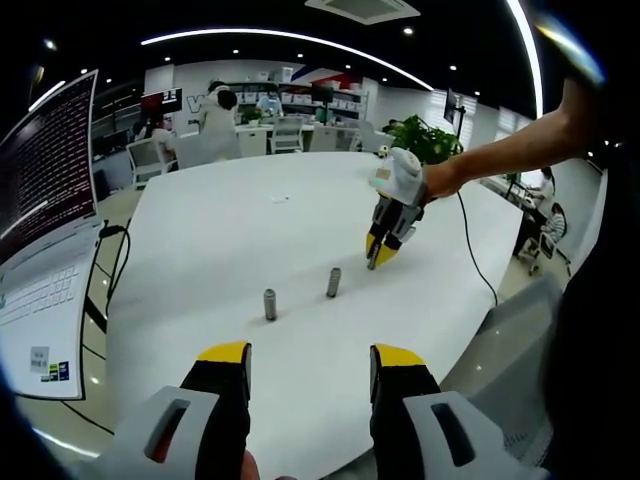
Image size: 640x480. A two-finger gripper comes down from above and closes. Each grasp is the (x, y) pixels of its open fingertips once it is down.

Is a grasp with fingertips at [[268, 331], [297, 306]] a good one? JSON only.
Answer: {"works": false, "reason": "misses"}

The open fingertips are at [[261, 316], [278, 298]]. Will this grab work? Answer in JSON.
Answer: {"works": true}

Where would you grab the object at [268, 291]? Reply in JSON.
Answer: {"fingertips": [[254, 318], [285, 296]]}

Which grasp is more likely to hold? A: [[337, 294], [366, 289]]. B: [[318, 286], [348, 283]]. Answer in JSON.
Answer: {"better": "B", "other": "misses"}

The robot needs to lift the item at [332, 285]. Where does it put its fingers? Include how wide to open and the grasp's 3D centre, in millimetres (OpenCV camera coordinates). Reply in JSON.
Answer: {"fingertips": [[328, 272], [338, 298]], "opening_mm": 55, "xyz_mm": [28, 54, 323]}

